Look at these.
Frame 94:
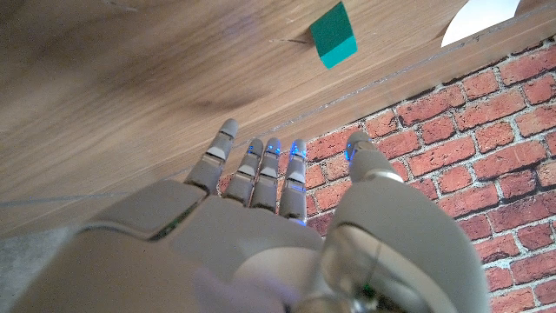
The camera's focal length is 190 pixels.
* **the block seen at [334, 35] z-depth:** 0.139 m
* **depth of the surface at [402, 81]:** 0.375 m
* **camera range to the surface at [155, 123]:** 0.189 m
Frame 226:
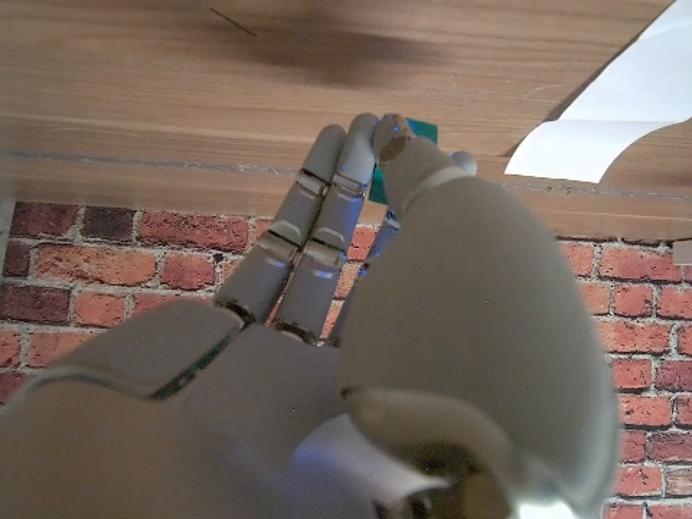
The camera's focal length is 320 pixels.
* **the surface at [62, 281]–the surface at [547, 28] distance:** 0.747 m
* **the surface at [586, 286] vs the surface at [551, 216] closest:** the surface at [551, 216]
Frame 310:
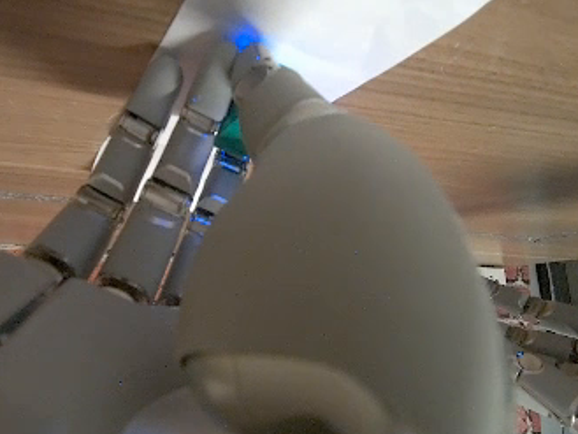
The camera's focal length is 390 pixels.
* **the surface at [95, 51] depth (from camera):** 0.132 m
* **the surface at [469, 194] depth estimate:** 0.338 m
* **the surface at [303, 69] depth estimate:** 0.156 m
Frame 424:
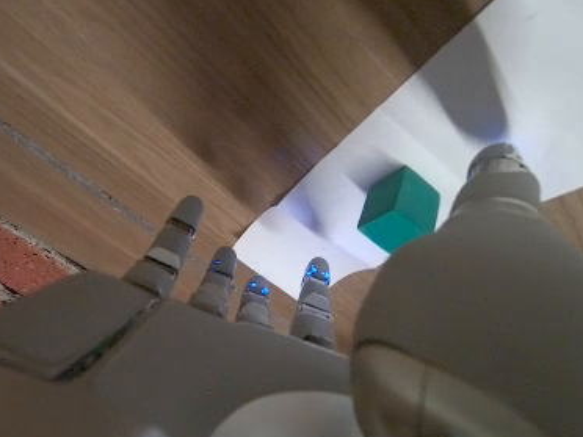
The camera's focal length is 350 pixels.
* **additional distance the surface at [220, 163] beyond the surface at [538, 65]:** 0.096 m
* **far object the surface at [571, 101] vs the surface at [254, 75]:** the surface at [254, 75]
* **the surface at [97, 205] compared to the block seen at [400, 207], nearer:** the block seen at [400, 207]
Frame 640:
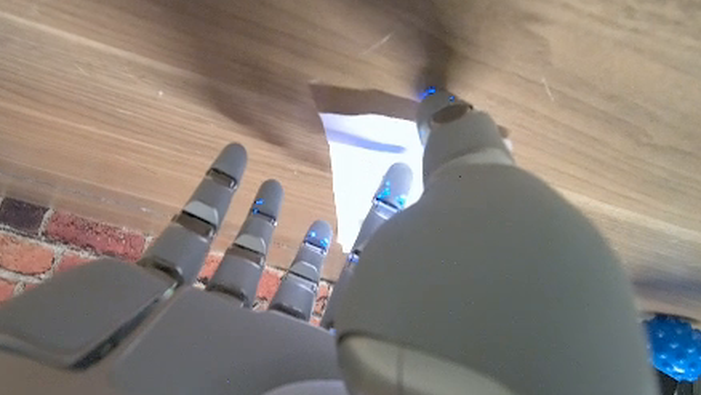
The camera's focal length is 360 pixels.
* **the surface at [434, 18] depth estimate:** 0.112 m
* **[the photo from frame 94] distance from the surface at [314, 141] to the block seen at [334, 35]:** 0.465 m
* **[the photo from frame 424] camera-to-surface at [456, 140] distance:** 0.148 m
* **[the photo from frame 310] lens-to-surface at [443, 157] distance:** 0.257 m
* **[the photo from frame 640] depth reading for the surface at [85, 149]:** 0.269 m
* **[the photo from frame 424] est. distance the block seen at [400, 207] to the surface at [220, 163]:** 0.112 m
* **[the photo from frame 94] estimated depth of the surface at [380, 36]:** 0.199 m
